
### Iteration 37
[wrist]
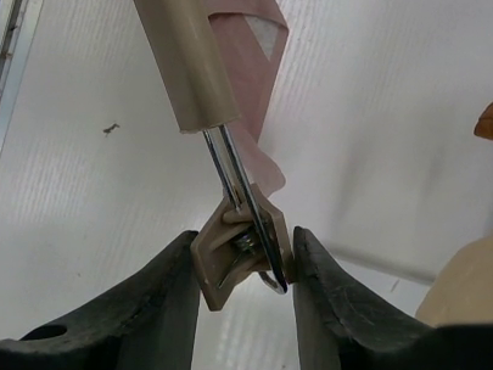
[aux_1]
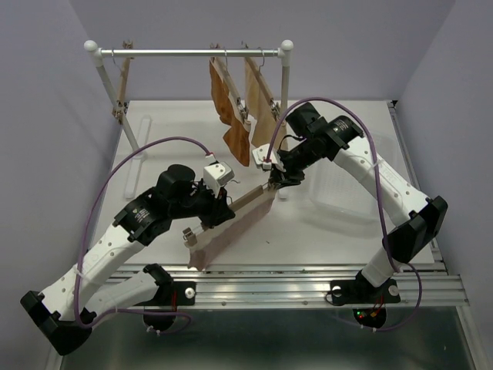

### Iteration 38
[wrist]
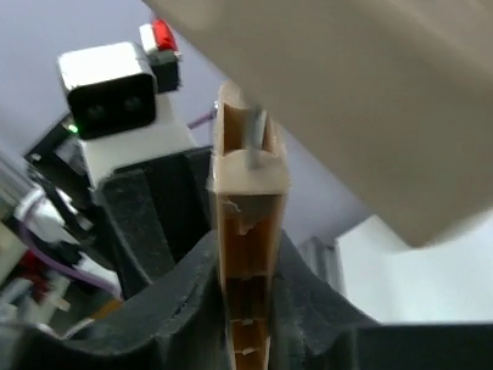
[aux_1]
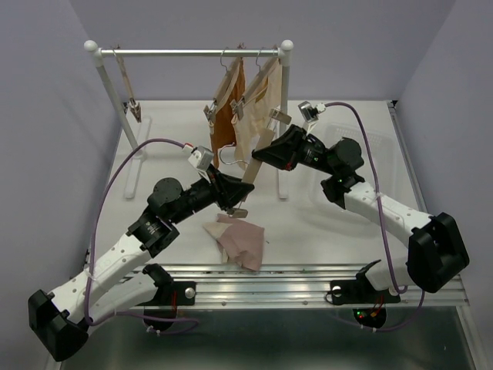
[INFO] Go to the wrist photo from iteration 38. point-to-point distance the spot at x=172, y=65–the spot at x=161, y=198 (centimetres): 7
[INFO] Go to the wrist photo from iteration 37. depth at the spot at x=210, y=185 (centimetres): 38
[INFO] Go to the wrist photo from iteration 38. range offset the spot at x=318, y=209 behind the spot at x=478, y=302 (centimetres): 30
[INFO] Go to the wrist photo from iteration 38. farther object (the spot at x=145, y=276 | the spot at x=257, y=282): spot at x=145, y=276
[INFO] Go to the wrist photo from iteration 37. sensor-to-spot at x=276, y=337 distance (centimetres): 40
